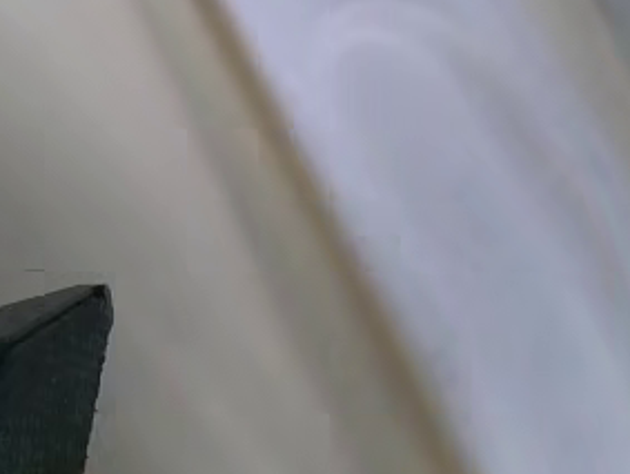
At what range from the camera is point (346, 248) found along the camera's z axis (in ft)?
0.598

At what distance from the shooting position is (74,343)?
90mm

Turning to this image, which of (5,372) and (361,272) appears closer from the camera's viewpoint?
(5,372)

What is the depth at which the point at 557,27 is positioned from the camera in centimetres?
27.4

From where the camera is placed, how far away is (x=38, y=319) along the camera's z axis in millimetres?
82

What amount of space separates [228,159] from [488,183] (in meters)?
0.071

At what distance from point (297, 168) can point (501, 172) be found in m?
0.061

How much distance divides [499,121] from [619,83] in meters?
0.070

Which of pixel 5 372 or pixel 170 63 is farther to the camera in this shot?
pixel 170 63

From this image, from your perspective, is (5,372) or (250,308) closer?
(5,372)

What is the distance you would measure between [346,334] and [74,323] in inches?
3.46

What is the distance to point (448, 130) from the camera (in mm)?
218

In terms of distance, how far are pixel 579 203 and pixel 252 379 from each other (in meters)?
0.115

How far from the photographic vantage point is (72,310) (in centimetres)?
9.0

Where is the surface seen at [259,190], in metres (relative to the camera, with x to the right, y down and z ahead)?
(-0.011, -0.009, 0.179)

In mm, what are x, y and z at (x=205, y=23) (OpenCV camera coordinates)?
(-24, -48, 196)

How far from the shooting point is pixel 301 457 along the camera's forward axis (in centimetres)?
15.4

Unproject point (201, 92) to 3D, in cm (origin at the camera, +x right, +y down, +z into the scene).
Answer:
(-2.4, -3.0, 18.4)

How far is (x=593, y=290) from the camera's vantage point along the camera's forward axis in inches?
8.48

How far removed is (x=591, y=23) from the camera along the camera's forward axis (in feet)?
0.945

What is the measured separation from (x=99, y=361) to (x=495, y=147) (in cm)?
14.8
